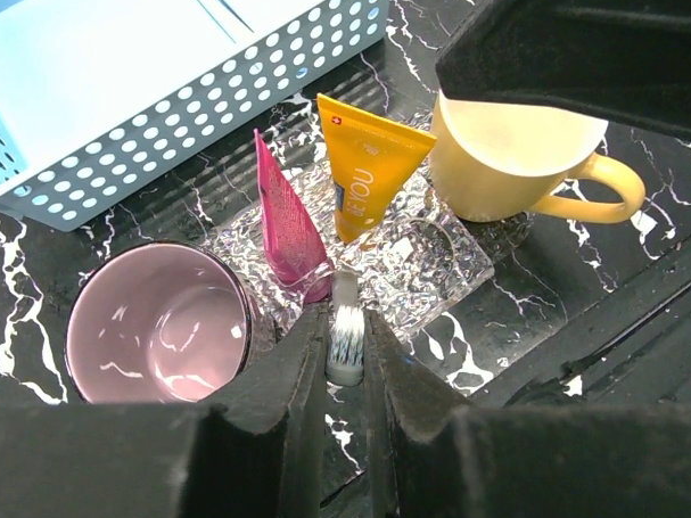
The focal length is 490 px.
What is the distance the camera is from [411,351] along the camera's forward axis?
30.9 centimetres

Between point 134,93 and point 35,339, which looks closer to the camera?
point 35,339

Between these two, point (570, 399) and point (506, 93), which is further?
point (570, 399)

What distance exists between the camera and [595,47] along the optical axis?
97 millimetres

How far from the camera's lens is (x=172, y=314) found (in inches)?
12.23

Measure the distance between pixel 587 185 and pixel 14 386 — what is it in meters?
0.400

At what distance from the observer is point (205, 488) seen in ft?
0.126

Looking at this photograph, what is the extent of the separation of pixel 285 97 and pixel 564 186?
0.667 ft

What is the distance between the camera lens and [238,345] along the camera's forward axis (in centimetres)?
30.5

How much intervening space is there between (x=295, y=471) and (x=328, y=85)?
0.329 meters

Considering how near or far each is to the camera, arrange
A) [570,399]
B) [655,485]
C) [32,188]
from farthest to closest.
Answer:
[570,399] → [32,188] → [655,485]

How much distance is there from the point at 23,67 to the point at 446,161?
327 mm

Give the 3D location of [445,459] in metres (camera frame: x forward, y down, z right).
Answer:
(0.038, 0.016, 0.008)

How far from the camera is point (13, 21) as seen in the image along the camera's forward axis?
0.376 meters

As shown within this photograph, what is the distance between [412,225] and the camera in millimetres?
248

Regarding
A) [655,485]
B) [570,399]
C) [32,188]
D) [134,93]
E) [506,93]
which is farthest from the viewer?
[134,93]

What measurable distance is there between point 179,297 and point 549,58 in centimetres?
25.7

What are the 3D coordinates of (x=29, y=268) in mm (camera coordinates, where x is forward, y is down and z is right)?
(332, 6, -213)

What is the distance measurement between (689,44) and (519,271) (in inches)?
9.53

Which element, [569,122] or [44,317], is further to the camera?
[44,317]

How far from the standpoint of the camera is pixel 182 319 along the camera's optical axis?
0.315m

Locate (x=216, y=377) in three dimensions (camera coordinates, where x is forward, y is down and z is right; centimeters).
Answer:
(30.3, 7.3, -7.9)

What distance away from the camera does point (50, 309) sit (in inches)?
12.78
